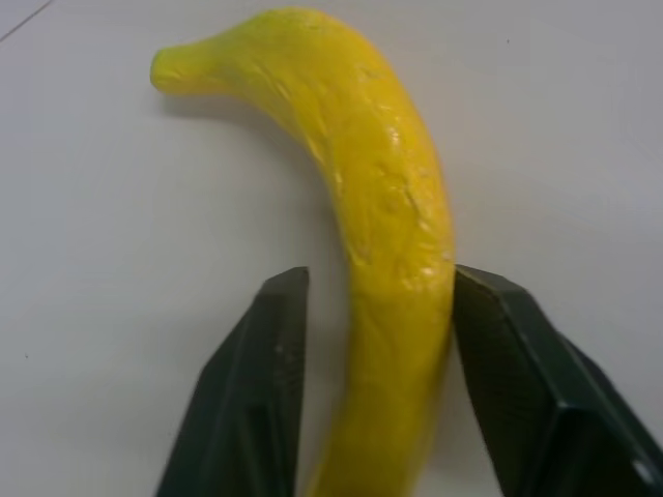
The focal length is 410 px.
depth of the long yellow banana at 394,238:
7.7 cm.
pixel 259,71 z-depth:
9.8 cm.
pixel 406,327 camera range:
7.6 cm.
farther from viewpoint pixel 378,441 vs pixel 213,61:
Pixel 213,61.
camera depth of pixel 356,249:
8.1 cm.
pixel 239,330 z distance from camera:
7.0 cm.
